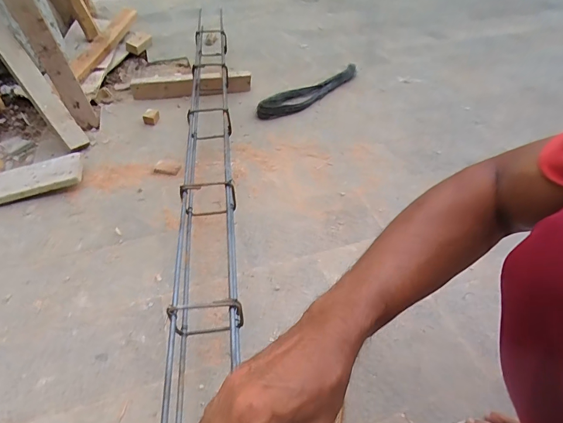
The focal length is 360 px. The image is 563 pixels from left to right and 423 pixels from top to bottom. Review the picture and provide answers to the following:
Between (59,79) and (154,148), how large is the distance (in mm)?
320

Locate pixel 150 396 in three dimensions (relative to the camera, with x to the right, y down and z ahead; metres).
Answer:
(-0.195, 0.274, 0.528)

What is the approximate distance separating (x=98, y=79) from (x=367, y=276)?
123.2 cm

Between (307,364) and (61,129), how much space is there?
3.036 feet

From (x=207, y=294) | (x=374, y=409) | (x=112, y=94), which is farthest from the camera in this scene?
(x=112, y=94)

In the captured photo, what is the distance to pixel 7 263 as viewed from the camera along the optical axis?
2.259 ft

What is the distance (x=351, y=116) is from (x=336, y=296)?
2.802 feet

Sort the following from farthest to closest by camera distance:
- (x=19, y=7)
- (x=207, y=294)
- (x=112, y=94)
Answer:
(x=112, y=94)
(x=19, y=7)
(x=207, y=294)

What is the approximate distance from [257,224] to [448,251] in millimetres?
481

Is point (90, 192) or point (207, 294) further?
point (90, 192)

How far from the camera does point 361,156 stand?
0.923 meters

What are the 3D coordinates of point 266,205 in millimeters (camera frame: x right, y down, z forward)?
(-33, -12, 797)

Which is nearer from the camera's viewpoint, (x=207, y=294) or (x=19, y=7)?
(x=207, y=294)

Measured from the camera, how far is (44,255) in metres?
0.706

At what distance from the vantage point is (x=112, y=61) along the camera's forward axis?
1.331 meters

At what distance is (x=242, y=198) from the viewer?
0.802 metres

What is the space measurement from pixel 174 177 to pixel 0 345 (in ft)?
1.500

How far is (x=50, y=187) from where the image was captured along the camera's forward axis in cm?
79.4

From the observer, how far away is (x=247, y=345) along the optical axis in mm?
573

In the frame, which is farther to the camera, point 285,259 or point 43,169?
point 43,169

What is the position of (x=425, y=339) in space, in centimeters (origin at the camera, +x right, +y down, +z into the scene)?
(23.9, 21.2, 58.9)

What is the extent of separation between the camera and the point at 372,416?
511mm

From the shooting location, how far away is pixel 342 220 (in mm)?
770
